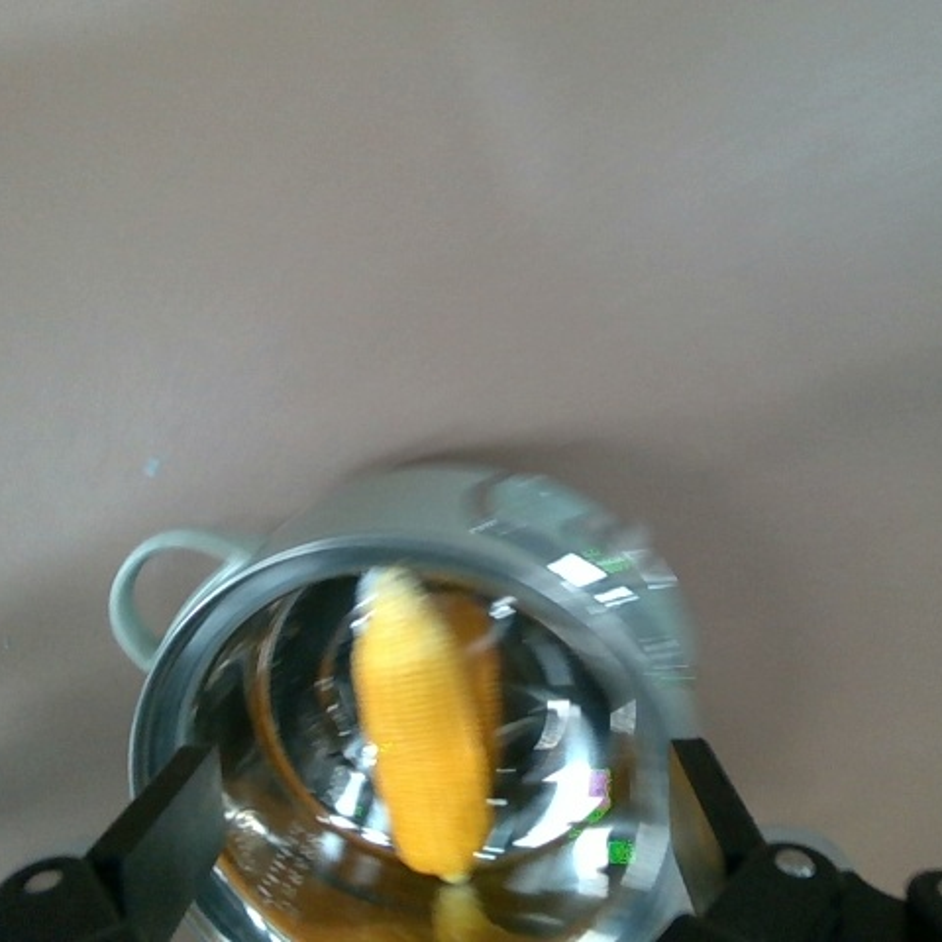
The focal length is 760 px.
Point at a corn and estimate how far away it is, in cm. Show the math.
Position in the image: (426, 719)
Endpoints: (370, 737), (474, 711)
Span in the image = sqrt((474 - 370)^2 + (737 - 711)^2) = 107 px
True span: about 4.7 cm
Distance = focal length * true span / span in the image = 760 * 4.7 / 107 = 33.4 cm
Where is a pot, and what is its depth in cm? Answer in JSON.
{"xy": [269, 589], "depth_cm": 30.1}
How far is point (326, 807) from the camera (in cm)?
39.5
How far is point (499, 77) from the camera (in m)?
0.373
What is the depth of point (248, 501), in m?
0.433
